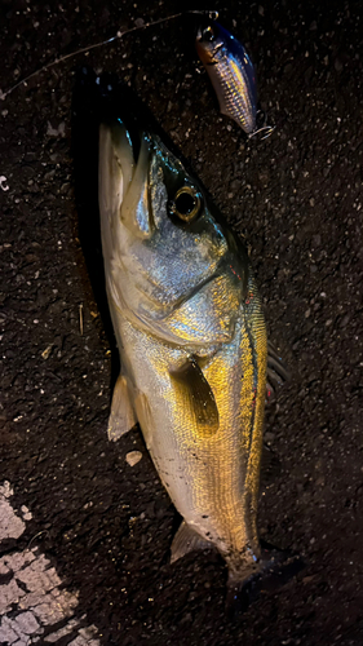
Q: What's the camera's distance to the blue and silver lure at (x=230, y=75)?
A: 301 mm.
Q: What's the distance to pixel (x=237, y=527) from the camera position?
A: 346 mm.
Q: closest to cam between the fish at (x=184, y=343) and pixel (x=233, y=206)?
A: The fish at (x=184, y=343).
